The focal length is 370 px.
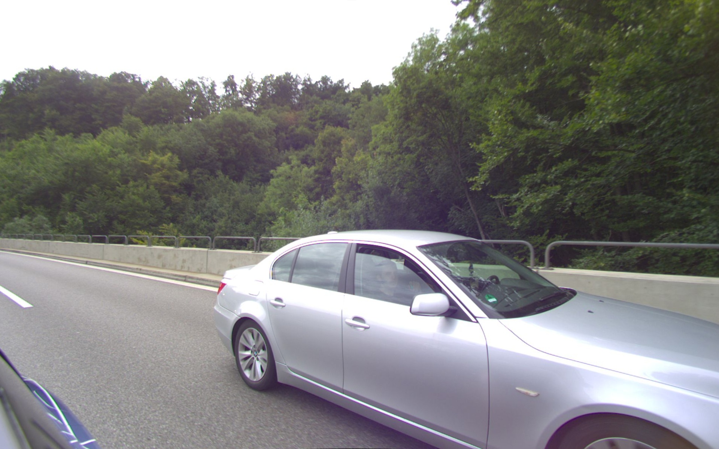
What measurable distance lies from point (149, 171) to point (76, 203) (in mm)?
10935

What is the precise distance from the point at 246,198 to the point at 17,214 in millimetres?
28606

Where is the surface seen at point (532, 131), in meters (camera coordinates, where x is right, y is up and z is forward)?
(4.27, 2.13, 8.92)

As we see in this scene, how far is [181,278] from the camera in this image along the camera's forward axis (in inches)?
433

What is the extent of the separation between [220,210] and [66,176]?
2107 centimetres

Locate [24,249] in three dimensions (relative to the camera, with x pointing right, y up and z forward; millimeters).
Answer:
(-23754, -1824, 26986)

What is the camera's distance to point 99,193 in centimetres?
5476

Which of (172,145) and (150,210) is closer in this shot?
(150,210)

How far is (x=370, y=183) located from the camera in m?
21.0

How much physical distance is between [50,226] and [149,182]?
1383 cm

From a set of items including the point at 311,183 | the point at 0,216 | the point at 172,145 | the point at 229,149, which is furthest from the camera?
the point at 229,149

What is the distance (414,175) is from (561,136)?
32.8 feet

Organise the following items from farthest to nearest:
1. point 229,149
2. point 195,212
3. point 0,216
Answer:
point 229,149, point 195,212, point 0,216

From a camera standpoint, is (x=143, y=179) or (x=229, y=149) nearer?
(x=143, y=179)

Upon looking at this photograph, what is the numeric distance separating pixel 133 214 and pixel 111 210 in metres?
2.99

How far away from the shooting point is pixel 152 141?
71.7 metres

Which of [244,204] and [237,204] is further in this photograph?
[237,204]

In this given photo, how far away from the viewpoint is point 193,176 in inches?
2665

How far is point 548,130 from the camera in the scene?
937 centimetres

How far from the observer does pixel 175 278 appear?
37.0 ft

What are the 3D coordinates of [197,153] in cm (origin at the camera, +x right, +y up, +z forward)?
(-3265, 1409, 7784)

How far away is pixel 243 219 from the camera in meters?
53.2

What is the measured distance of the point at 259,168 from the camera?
258 feet
